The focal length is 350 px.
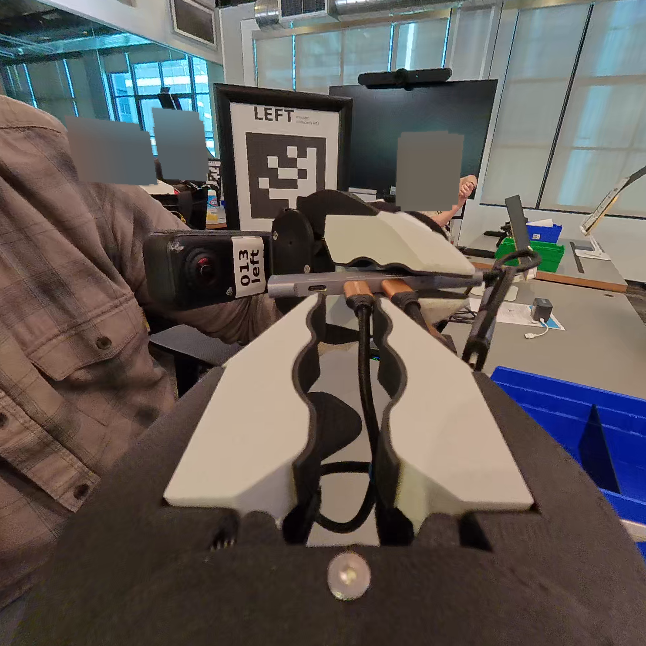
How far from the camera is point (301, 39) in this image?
498.1cm

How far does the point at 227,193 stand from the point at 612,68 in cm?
501.6

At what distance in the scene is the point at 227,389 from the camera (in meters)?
0.088

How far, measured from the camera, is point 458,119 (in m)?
3.177

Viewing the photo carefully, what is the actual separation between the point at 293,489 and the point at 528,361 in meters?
0.947

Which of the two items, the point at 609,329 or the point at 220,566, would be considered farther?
the point at 609,329

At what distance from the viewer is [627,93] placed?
362.0 cm

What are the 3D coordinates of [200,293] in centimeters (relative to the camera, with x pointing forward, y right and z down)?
(21.0, -7.1, -1.6)

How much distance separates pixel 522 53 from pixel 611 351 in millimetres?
4621

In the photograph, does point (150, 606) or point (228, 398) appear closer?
point (150, 606)

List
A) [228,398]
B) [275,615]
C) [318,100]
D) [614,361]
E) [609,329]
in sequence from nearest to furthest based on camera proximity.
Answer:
[275,615]
[228,398]
[318,100]
[614,361]
[609,329]

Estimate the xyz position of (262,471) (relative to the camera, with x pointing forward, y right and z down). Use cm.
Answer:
(6.8, -1.2, 2.9)

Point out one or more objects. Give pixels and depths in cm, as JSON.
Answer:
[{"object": "paper sheet", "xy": [513, 314], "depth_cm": 116.0}]

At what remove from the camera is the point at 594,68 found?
3.697 meters

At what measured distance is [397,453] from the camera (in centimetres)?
7.0

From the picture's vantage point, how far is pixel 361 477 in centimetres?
44.9

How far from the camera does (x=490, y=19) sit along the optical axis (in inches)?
148.72

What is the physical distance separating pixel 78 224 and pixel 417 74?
12.011 ft
